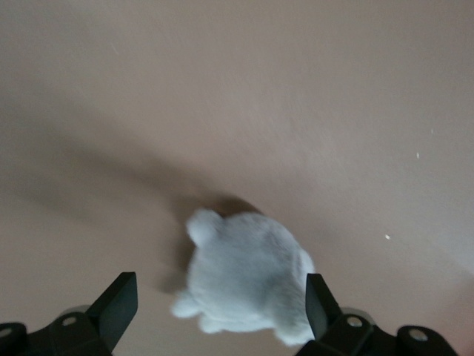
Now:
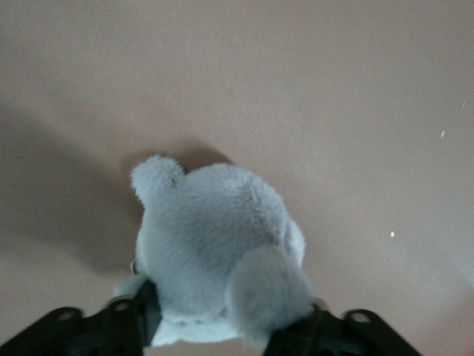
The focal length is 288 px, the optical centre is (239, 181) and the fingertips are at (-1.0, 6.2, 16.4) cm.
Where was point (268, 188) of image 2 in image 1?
[283, 230]
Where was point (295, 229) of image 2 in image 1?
[304, 256]
